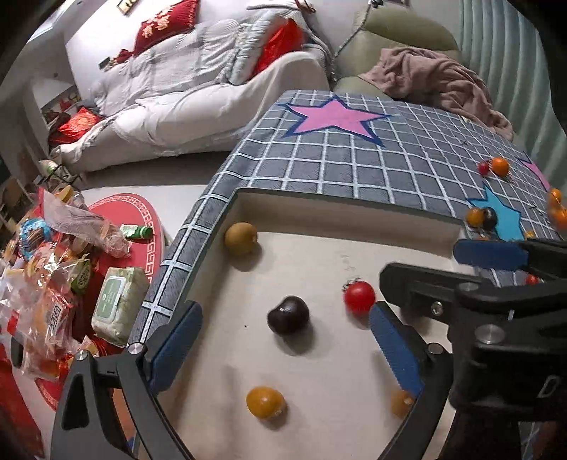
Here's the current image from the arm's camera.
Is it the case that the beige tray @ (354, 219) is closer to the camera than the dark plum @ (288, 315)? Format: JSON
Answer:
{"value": false}
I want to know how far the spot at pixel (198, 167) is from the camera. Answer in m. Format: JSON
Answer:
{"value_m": 1.252}
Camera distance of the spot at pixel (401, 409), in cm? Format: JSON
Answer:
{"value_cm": 8.0}
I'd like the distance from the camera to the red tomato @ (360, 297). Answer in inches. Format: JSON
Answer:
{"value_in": 5.2}
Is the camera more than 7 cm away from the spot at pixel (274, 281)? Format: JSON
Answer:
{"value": true}
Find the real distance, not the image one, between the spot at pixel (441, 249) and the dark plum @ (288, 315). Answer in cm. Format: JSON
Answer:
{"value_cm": 15.4}
